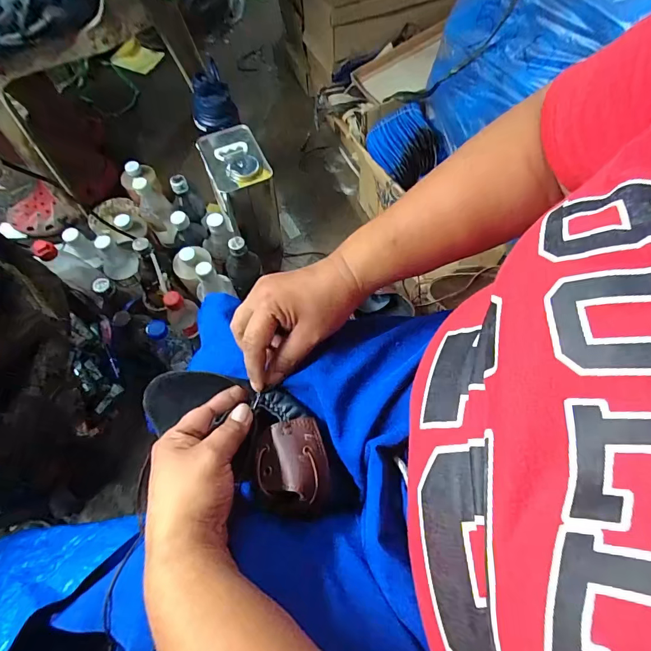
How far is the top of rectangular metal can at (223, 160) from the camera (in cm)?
75.5
